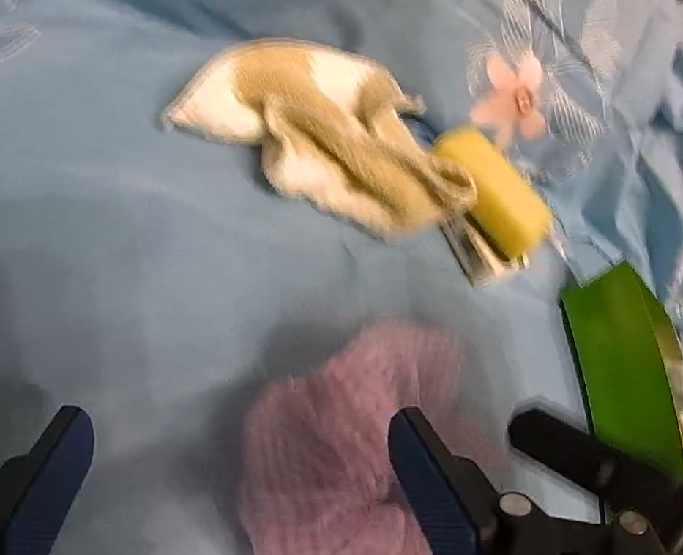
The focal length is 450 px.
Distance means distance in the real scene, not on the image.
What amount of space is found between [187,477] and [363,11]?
31.0cm

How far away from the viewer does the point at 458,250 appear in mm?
301

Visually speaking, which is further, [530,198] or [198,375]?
[530,198]

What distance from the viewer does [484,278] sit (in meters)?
0.29

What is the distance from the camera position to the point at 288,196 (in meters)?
0.24

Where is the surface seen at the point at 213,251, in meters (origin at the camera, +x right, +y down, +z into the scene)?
(-0.057, -0.012, 0.195)

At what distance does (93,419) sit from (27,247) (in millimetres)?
74

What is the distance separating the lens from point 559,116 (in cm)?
36.6

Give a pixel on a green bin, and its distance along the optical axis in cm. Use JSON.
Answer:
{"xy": [618, 358], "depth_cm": 29.8}

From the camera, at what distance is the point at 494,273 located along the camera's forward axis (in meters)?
0.28

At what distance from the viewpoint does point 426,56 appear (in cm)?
31.7

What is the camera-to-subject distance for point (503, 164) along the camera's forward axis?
0.30 metres

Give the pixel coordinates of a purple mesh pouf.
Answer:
(333, 475)

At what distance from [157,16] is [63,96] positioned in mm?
124

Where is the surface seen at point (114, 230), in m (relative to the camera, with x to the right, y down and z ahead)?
(-0.095, -0.021, 0.172)

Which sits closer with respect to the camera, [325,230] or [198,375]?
[198,375]

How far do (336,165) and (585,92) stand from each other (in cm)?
28.8

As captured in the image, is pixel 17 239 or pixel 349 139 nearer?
pixel 17 239

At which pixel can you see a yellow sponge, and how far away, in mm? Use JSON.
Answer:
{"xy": [494, 182], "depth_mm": 279}

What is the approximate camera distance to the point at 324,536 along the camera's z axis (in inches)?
5.12

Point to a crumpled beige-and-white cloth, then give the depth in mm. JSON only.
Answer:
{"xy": [318, 131], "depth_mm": 231}
